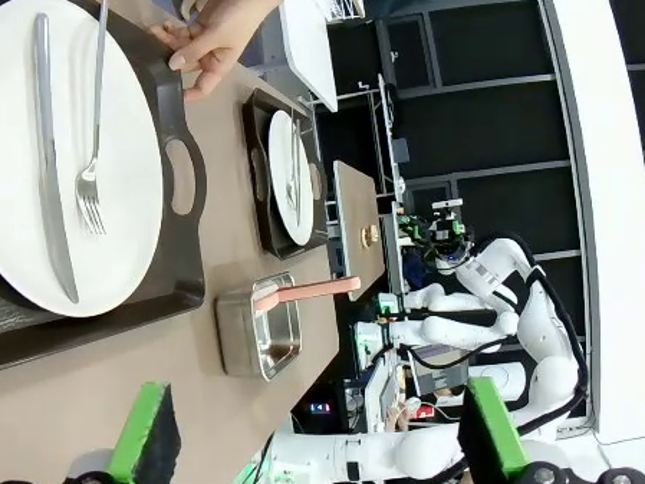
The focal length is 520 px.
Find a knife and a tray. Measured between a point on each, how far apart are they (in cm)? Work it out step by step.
Knife: at (49, 194), depth ≈ 35.5 cm
Tray: at (260, 105), depth ≈ 89.1 cm
Difference in the image plane ≈ 23.8 cm
Depth difference = 89.1 − 35.5 = 53.6 cm
Straight-line distance = √(difference in the image plane² + depth difference²) = √(23.8² + 53.6²) = 58.6 cm
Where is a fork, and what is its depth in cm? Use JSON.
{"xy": [88, 194], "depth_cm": 40.4}
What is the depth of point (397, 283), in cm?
398.1
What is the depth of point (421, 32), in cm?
461.7
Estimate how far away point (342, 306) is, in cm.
216.9
